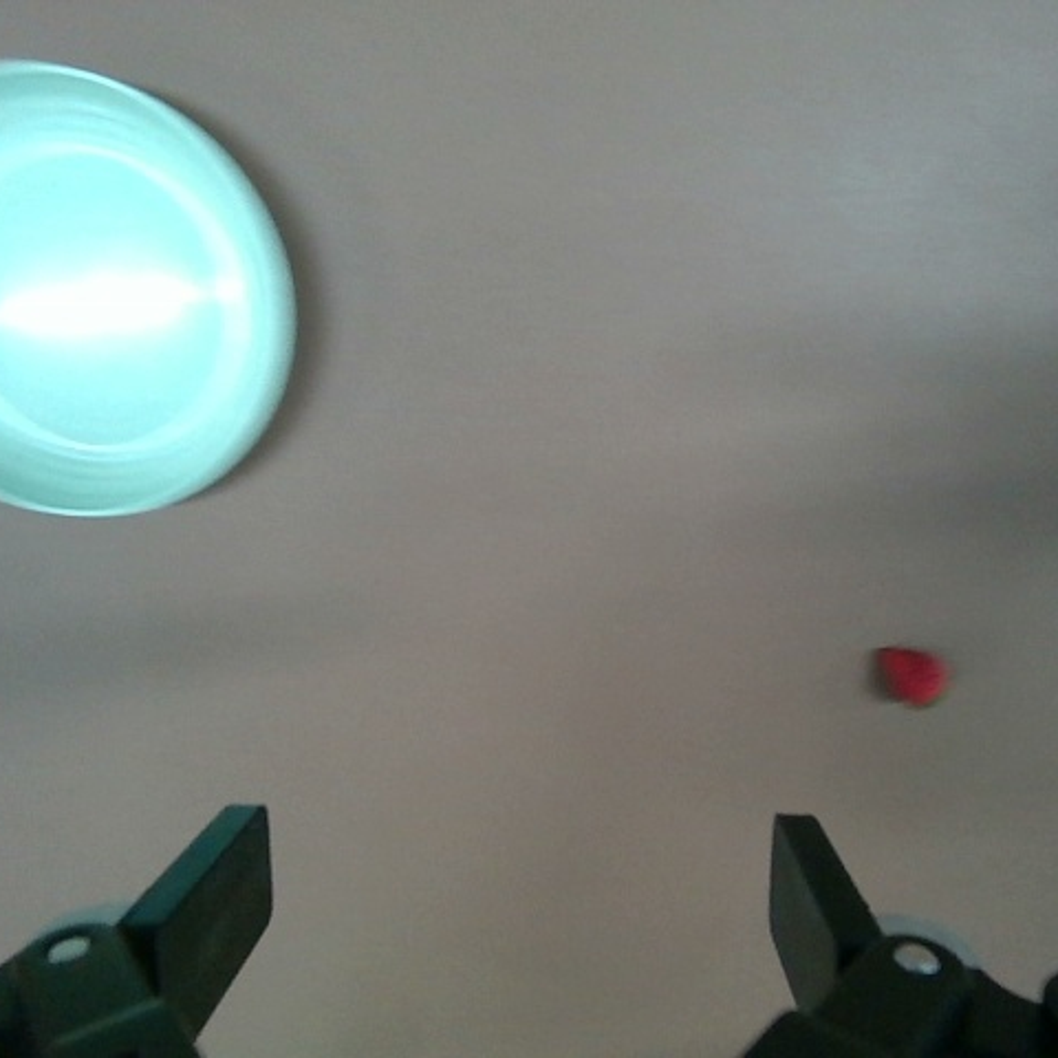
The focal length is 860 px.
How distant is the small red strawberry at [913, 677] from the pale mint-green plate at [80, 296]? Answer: around 18.6 inches
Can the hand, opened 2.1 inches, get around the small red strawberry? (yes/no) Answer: yes
